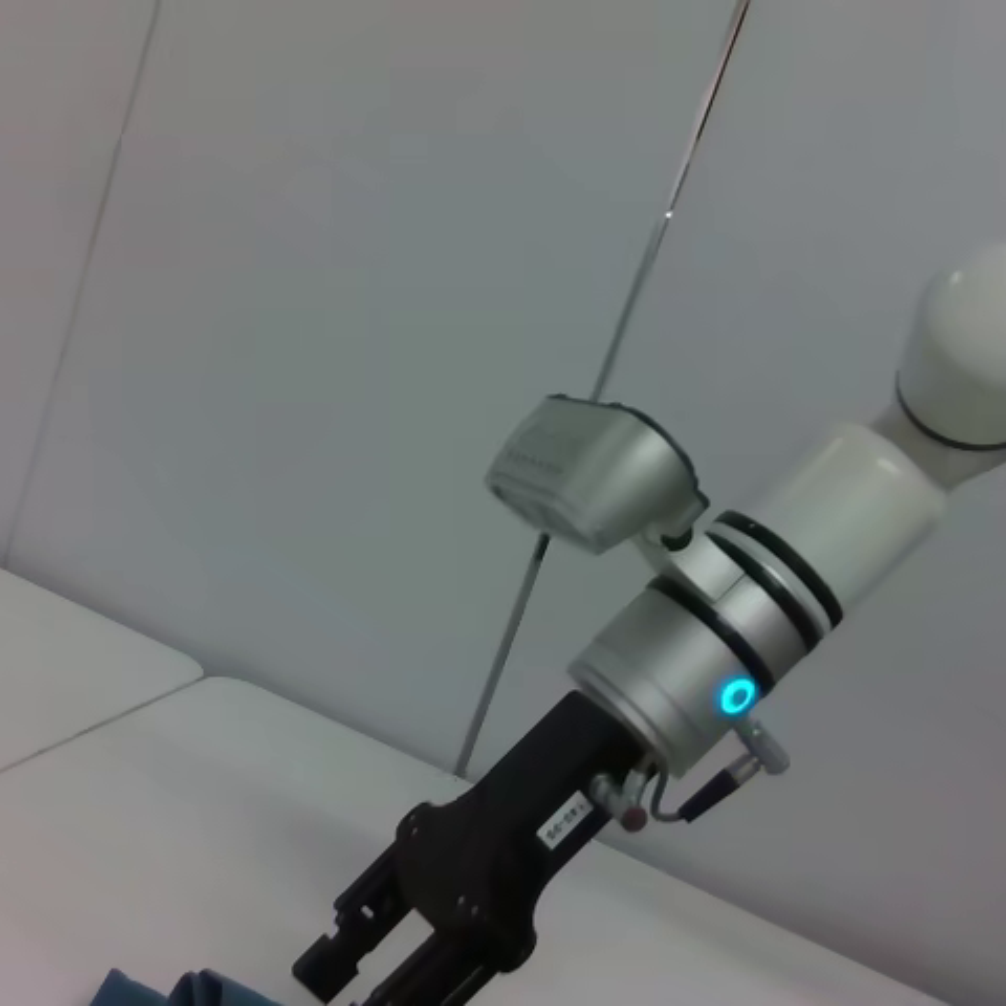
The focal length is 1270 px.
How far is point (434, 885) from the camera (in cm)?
46.6
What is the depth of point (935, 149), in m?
0.743
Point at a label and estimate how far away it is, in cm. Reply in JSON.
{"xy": [573, 812], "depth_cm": 47.0}
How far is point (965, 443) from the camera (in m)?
0.482
